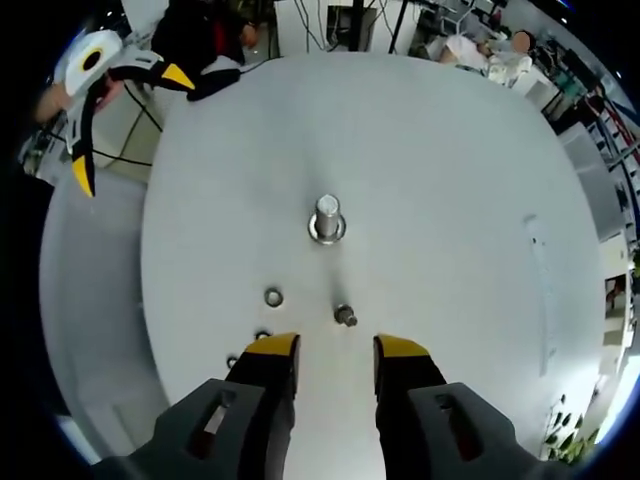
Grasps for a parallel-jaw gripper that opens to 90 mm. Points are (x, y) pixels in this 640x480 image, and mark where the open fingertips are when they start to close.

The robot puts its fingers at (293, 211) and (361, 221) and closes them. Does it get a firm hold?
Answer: Yes

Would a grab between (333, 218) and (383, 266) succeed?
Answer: No

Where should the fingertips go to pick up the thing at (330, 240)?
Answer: [[303, 217], [349, 220]]

